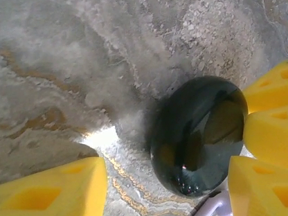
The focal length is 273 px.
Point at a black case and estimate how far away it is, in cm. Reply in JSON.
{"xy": [197, 134], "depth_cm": 9.2}
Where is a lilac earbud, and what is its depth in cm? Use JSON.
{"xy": [214, 208], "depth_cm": 14.6}
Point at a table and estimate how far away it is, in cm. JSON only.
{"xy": [42, 6], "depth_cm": 6.8}
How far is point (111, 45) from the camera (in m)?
0.085
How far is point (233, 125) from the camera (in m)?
0.106
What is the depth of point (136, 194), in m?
0.109
